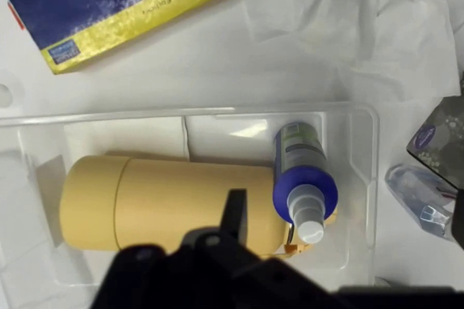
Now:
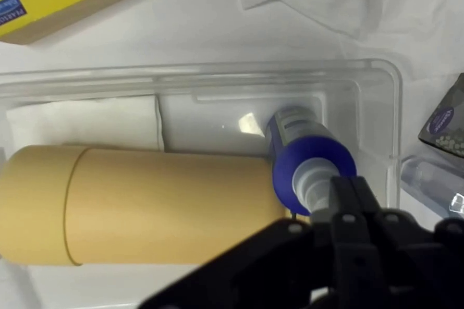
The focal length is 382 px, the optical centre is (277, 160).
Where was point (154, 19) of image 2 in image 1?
[181, 50]
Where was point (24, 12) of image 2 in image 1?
[78, 52]
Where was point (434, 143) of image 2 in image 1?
[417, 157]
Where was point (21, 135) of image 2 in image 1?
[75, 145]
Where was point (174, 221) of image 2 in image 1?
[198, 221]
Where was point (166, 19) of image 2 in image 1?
[191, 49]
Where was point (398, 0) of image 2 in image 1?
[389, 34]
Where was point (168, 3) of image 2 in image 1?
[192, 37]
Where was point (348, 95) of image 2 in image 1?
[344, 113]
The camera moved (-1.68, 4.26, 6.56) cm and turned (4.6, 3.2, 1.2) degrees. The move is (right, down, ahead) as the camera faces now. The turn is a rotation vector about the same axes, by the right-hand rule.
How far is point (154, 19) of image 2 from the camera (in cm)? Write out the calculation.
In image 1: (181, 50)
Lens distortion: small
Without the rotation = (181, 50) rotated by (-4.6, -3.2, -1.2) degrees = (158, 83)
Shift in y = 83 − 19 = 64 px
Pixels from centre = 83 − 160 = -77 px
Depth = (focal length × move down − pixels from centre × move ahead) ÷ shift = (382 × 4.26 − (-77) × 6.56) ÷ 64 = (1627.32 − (-505.12)) ÷ 64 = 2132.44 ÷ 64 = 33.3 cm
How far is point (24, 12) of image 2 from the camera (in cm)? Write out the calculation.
In image 1: (78, 52)
Lens distortion: small
Without the rotation = (78, 52) rotated by (-4.6, -3.2, -1.2) degrees = (52, 86)
Shift in y = 86 − 12 = 74 px
Pixels from centre = 86 − 160 = -74 px
Depth = (focal length × move down − pixels from centre × move ahead) ÷ shift = (382 × 4.26 − (-74) × 6.56) ÷ 74 = (1627.32 − (-485.44)) ÷ 74 = 2112.76 ÷ 74 = 28.6 cm
